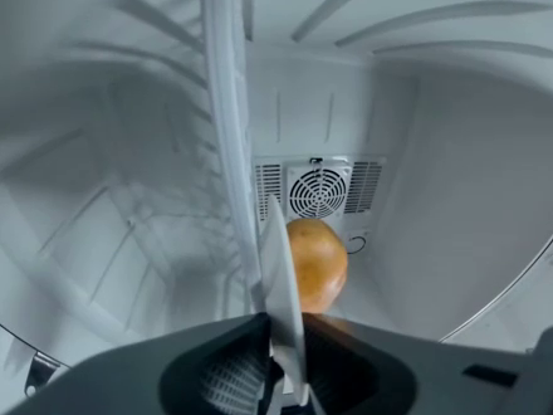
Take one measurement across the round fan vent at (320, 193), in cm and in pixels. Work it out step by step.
True size ≈ 7.9 cm
Endpoints: (290, 193), (346, 193)
Apparent size = 346 − 290 = 56 px
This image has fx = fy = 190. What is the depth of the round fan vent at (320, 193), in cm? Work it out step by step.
Distance from the camera = focal length × true size / apparent size = 190 × 7.9 / 56 = 26.8 cm
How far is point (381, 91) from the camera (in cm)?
18.0
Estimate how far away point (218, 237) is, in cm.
26.1
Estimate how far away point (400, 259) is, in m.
0.276
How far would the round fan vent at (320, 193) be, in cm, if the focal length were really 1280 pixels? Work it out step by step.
Distance from the camera = focal length × true size / apparent size = 1280 × 7.9 / 56 = 180.6 cm
